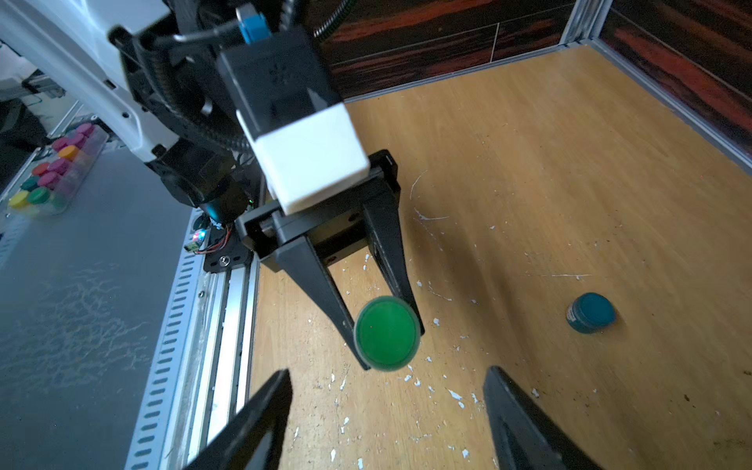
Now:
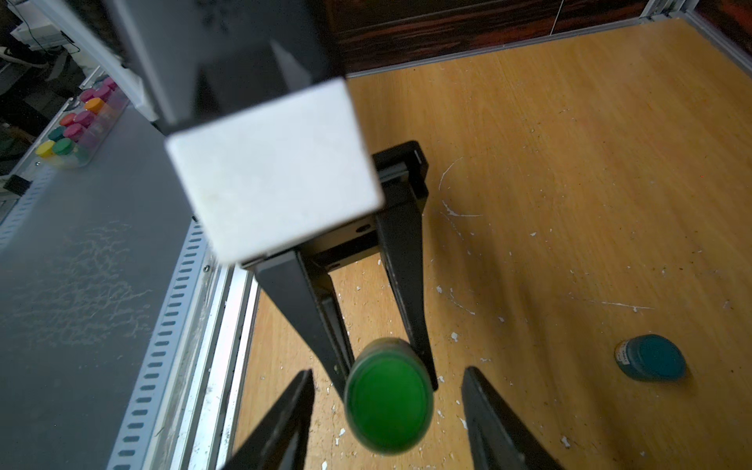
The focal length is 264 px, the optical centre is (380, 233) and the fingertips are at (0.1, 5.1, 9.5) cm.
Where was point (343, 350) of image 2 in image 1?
[346, 316]
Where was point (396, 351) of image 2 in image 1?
[389, 297]
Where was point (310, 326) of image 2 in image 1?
[321, 292]
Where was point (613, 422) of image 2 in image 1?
[570, 370]
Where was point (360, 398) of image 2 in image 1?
[365, 333]
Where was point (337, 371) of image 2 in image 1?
[345, 326]
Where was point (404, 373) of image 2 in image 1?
[397, 312]
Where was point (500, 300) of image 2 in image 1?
[471, 285]
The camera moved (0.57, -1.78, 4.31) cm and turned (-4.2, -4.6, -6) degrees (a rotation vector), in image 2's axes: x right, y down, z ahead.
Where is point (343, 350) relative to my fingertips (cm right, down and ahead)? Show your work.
Same point in image 1: (346, 316)
Lens distortion: small
Without the rotation = (346, 316) rotated by (4.2, 4.6, 6) degrees = (361, 292)
Disparity in y = 292 - 350 = -58 px
Pixels from centre = 292 - 233 = 59 px
Depth = (focal length * move down - pixels from centre * move ahead) / disparity = (264 * (-1.78) - 59 * 4.31) / (-58) = (-469.92 - 254.29) / (-58) = -724.21 / (-58) = 12.5 cm
Right of the camera ~ -1.8 cm
Down from the camera ~ 5.2 cm
Offset = (right, down, depth) - fingertips = (-1.8, 5.2, 12.5) - (0.1, 5.1, 9.5) = (-1.9, 0.1, 3.0) cm
Is that point where the fingertips would close? no
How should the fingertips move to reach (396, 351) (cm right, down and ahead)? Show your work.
Same point in image 1: (389, 297)
Lens distortion: small
Without the rotation = (389, 297) rotated by (4.2, 4.6, 6) degrees = (404, 279)
Disparity in y = 279 - 351 = -72 px
Pixels from centre = 279 - 233 = 46 px
Depth = (focal length * move down - pixels from centre * move ahead) / disparity = (264 * (-1.78) - 46 * 4.31) / (-72) = (-469.92 - 198.26) / (-72) = -668.18 / (-72) = 9.3 cm
Right of the camera ~ 0.6 cm
Down from the camera ~ 3.9 cm
Offset = (right, down, depth) - fingertips = (0.6, 3.9, 9.3) - (0.1, 5.1, 9.5) = (0.5, -1.2, -0.2) cm
Is that point where the fingertips would close? maybe
